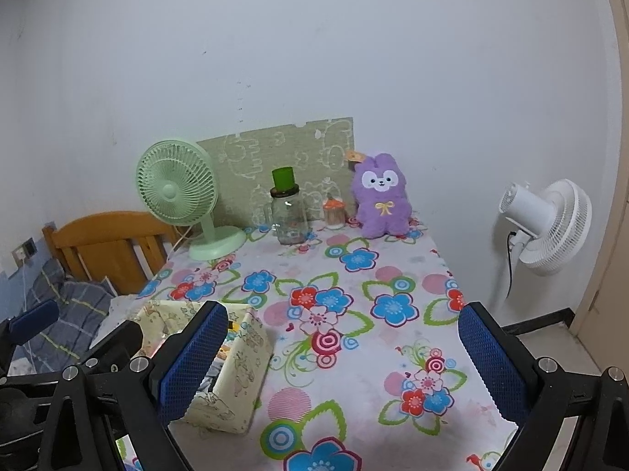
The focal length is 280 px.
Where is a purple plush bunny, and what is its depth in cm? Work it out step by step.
Location: (379, 182)
Edge pixels: (356, 200), (405, 191)
Size in the image = sqrt((405 - 356)^2 + (200 - 191)^2) = 50 px
Actual size: about 12.3 cm
Distance from the camera = focal length * actual size / size in the image = 280 * 12.3 / 50 = 68.9 cm
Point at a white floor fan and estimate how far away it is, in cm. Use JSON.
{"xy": [552, 219], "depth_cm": 61.2}
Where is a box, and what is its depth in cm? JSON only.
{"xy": [225, 407], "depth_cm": 23.2}
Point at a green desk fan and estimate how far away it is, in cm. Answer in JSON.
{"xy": [175, 176], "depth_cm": 53.6}
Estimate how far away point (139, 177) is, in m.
0.538
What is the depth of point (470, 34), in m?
0.603
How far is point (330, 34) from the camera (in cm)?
61.6
